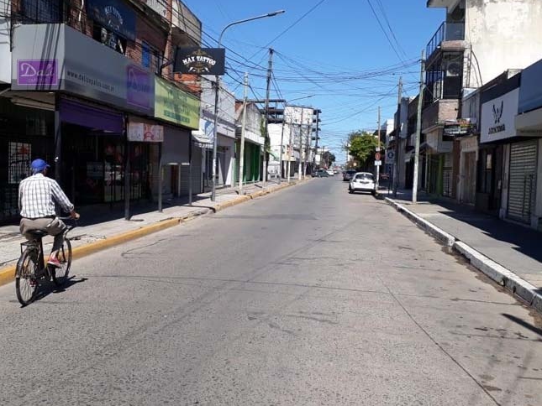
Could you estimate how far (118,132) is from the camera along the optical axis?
56.5 ft

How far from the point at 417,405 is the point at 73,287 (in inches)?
211

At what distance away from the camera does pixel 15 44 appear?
11709mm

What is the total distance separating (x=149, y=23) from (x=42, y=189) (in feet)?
52.8

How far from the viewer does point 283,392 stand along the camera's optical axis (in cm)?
433

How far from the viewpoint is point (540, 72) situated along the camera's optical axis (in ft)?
48.6

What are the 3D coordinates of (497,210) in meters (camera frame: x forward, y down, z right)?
(21.45, 0.30, 8.40)

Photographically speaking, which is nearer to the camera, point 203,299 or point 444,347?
point 444,347

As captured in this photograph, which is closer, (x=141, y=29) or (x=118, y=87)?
(x=118, y=87)

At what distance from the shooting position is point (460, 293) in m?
8.49

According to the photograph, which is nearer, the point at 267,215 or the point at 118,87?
the point at 118,87

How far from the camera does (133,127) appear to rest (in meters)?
16.0

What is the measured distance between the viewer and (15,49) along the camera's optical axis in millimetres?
11701

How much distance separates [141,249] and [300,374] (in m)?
7.78

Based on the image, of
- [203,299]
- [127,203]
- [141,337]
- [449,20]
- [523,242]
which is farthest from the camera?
[449,20]

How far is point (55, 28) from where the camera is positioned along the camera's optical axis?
11644 millimetres

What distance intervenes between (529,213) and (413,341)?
13266mm

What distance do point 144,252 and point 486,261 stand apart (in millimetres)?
6618

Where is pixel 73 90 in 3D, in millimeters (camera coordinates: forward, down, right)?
(12157, -2470, -4315)

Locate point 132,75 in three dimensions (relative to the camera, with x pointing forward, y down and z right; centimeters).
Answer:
(1600, -367, -397)

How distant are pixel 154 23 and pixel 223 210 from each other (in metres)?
7.81

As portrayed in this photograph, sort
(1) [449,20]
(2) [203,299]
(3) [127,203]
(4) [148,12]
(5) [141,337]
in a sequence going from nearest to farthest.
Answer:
(5) [141,337], (2) [203,299], (3) [127,203], (4) [148,12], (1) [449,20]

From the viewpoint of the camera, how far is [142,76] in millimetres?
16864
